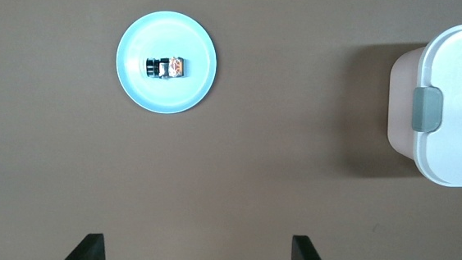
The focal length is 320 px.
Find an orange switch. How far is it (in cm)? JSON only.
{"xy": [166, 66], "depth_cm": 58.2}
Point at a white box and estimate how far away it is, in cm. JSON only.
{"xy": [449, 108], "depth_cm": 46.3}
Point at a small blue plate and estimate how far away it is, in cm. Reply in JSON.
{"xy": [193, 87], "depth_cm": 60.6}
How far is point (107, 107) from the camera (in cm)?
61.7
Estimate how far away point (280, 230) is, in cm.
64.6
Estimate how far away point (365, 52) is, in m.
0.598
